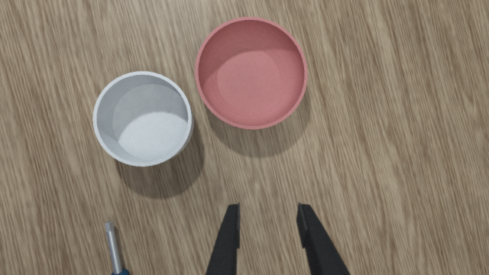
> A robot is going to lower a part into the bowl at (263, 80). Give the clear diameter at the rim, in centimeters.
12.6 cm
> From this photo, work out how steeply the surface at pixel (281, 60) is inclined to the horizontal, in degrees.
35°
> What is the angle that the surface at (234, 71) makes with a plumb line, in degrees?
90°
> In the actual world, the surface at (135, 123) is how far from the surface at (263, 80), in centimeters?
17.2 cm
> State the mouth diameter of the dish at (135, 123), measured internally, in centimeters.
9.8 cm
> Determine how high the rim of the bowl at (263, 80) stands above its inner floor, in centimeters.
3.3 cm
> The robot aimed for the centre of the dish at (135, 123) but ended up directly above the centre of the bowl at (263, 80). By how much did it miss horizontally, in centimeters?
13.4 cm
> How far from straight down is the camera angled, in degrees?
6°
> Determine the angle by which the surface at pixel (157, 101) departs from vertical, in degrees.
90°
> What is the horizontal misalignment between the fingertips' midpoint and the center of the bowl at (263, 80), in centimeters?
11.6 cm
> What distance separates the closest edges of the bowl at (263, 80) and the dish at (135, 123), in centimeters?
1.5 cm
